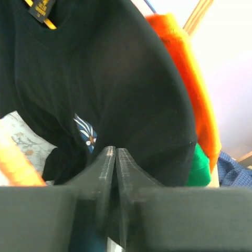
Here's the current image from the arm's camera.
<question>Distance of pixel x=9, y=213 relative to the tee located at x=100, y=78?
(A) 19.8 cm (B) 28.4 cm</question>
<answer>A</answer>
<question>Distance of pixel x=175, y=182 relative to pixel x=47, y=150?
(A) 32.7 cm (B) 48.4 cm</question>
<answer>B</answer>
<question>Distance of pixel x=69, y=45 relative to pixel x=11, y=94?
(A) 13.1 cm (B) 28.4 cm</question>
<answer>B</answer>
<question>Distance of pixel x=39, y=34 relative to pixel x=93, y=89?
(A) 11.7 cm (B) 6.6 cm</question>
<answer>A</answer>
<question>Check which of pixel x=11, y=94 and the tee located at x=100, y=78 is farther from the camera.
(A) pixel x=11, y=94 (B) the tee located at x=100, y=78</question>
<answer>A</answer>
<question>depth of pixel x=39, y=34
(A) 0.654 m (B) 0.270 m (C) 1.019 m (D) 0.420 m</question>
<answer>B</answer>
